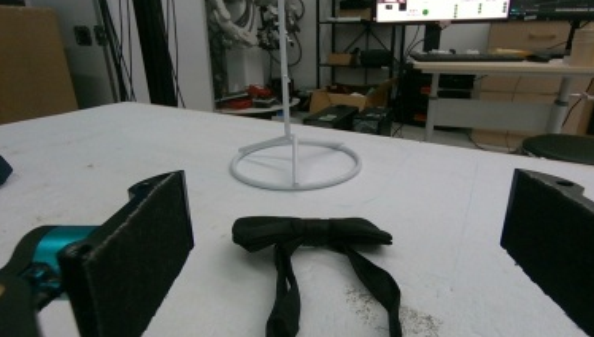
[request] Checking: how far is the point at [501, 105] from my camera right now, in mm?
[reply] That's 1672 mm.
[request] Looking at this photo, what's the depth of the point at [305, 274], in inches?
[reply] Somewhere near 8.0 in.
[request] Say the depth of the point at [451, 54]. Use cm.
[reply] Somewhere near 144.3 cm.
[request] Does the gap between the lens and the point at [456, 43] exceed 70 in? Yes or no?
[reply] yes
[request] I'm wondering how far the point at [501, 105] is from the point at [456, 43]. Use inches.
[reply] approx 54.2 in
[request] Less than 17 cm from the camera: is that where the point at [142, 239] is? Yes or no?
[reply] yes
